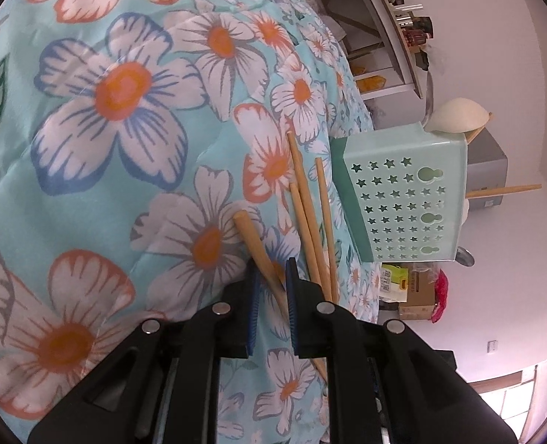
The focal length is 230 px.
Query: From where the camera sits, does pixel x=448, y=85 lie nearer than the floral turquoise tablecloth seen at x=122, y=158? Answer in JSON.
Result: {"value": false}
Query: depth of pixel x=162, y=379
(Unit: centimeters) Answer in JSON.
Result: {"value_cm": 5.2}
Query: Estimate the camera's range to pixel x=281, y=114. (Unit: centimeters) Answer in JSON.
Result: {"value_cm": 12.1}
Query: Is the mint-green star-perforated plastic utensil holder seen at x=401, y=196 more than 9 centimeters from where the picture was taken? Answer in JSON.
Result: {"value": true}
